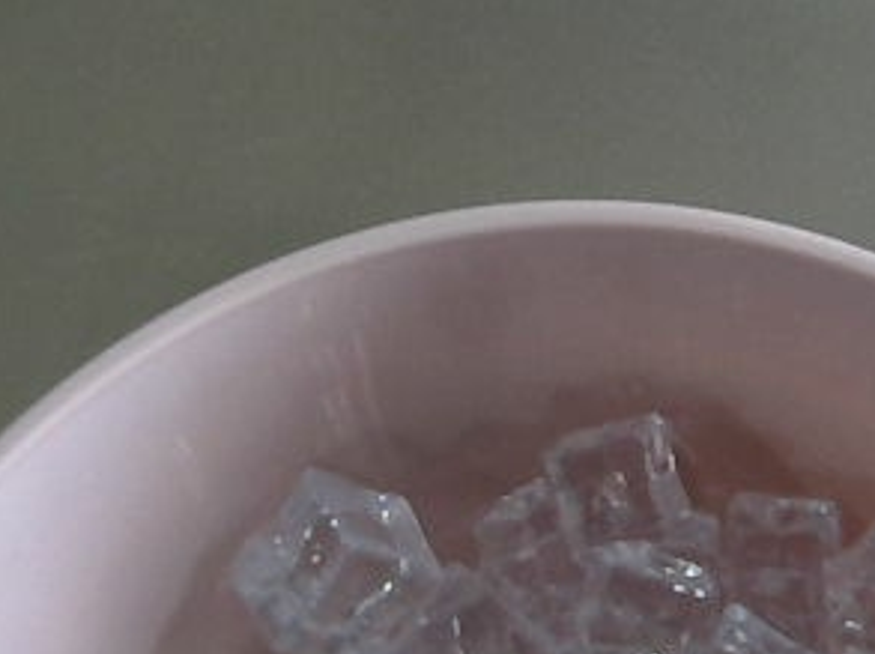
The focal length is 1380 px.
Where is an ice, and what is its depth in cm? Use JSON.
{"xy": [338, 568], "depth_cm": 22.6}
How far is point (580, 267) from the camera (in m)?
0.188
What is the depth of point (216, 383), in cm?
19.0
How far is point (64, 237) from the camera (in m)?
0.278
